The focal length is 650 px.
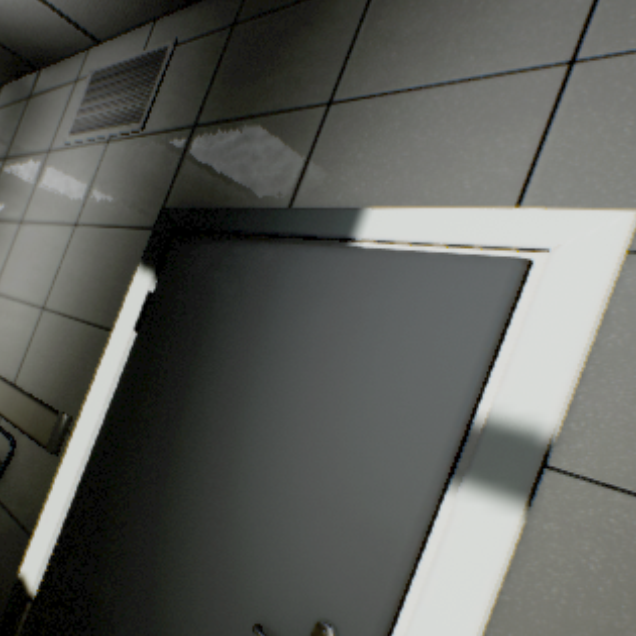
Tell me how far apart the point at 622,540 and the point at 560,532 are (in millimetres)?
111

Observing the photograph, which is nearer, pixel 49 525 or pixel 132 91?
pixel 49 525

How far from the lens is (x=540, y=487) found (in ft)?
4.72

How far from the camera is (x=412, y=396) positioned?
1672 mm

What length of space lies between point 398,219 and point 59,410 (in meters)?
1.82

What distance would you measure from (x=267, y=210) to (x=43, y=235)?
1.95 meters

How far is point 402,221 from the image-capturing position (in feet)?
6.26

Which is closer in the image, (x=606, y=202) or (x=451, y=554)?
(x=451, y=554)

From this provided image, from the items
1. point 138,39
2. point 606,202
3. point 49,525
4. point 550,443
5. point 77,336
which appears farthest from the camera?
point 138,39

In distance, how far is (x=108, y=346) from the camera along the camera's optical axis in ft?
8.79

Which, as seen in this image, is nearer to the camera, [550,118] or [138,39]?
[550,118]

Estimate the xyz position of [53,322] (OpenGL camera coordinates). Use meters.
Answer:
(-1.37, -0.02, -3.17)

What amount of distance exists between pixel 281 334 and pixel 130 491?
830 millimetres

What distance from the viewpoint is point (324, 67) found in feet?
8.06

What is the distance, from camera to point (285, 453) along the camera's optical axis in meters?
1.85

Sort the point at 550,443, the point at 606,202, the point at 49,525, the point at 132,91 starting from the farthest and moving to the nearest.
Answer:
the point at 132,91, the point at 49,525, the point at 606,202, the point at 550,443

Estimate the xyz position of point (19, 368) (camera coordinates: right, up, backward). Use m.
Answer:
(-1.62, -0.27, -3.25)

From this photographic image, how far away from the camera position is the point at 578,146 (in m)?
1.70

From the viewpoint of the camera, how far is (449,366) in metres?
1.64

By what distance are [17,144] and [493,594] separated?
175 inches

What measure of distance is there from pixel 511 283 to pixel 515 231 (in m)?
0.13

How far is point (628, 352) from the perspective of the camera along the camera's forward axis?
1446 mm

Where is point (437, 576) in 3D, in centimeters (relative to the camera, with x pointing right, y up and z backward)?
(25, -58, -145)
